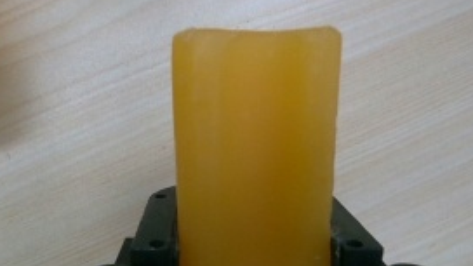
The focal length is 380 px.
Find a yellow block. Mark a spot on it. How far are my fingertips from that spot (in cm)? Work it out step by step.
Where the fingertips would meet: pixel (241, 214), depth ≈ 11.4 cm
Yellow block: pixel (256, 79), depth ≈ 6.7 cm
Forward = object depth - fingertip depth = 6.7 - 11.4 = -4.7 cm
Right of the fingertips ≈ -0.1 cm
Down from the fingertips ≈ -2.7 cm
Straight-line distance = √(forward² + right² + down²) = √((-4.7)² + (-0.1)² + (-2.7)²) = 5.4 cm
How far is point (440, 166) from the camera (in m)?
0.22
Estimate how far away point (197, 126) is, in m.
0.07
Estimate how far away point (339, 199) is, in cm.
21.0
